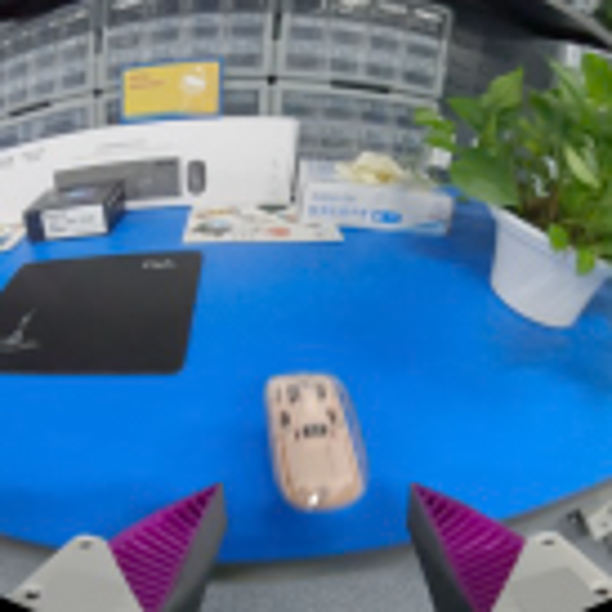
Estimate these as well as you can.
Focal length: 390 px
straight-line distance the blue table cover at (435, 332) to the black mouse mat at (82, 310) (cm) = 35.4
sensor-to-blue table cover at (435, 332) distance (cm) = 36.9
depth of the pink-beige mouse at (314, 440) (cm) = 23.2
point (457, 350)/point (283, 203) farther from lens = point (283, 203)
